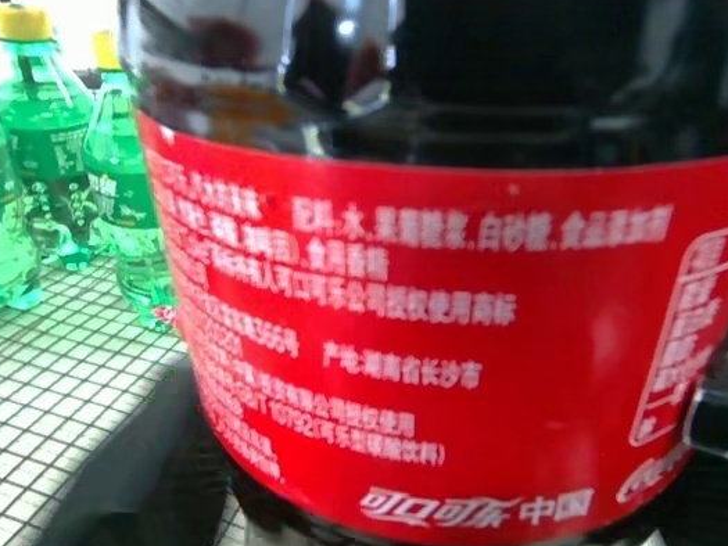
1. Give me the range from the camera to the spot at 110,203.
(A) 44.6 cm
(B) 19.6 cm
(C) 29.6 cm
(C) 29.6 cm
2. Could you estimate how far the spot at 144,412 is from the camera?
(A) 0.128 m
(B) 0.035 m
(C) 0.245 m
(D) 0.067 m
(D) 0.067 m
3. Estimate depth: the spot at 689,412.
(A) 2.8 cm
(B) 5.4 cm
(B) 5.4 cm
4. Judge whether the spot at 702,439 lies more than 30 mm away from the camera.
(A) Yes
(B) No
(A) Yes
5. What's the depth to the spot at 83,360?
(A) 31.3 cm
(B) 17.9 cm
(A) 31.3 cm
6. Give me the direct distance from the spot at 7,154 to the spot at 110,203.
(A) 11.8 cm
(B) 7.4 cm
(B) 7.4 cm
